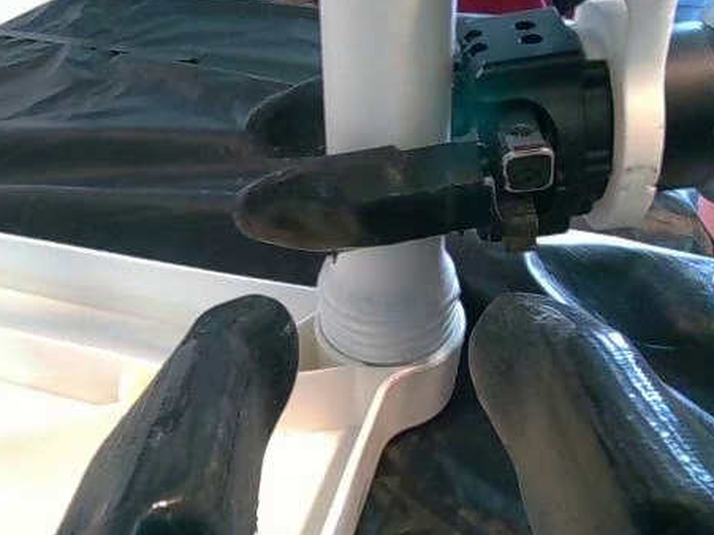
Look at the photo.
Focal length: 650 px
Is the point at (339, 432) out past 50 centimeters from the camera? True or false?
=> false
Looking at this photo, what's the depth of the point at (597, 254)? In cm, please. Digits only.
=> 29.1
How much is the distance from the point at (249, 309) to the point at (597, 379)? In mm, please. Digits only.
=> 51
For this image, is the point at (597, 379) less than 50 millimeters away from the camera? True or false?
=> false
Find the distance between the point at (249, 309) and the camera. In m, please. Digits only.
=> 0.097
